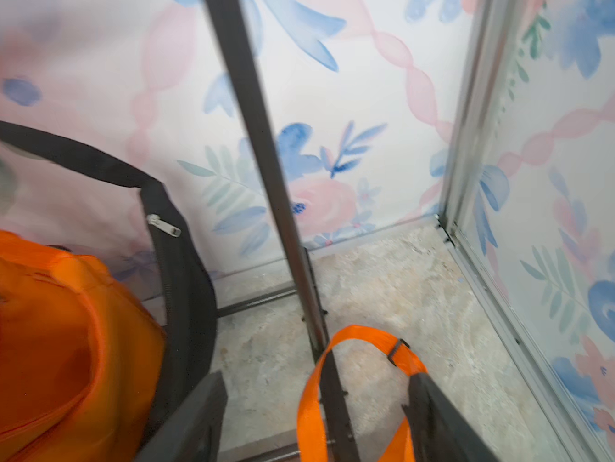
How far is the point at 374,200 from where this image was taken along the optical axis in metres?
0.494

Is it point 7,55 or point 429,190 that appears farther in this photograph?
point 429,190

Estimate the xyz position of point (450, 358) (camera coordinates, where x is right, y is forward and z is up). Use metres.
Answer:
(0.186, 0.399, -0.153)

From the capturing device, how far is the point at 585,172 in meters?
0.269

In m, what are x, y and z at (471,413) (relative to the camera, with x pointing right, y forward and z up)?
(0.192, 0.362, -0.198)

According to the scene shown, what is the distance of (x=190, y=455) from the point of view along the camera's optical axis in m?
0.075

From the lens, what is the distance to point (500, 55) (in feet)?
1.059

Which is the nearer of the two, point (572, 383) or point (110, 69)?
point (110, 69)

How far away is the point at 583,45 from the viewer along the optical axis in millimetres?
238

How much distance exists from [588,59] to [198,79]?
1.173ft

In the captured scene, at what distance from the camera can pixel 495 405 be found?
14.23 inches

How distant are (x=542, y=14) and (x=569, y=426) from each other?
0.412 meters

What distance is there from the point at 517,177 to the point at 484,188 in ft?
0.239

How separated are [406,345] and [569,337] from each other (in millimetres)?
184

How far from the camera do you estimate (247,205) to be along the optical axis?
452 mm

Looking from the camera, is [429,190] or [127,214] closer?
[127,214]

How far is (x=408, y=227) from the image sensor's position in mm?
524

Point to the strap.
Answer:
(314, 396)
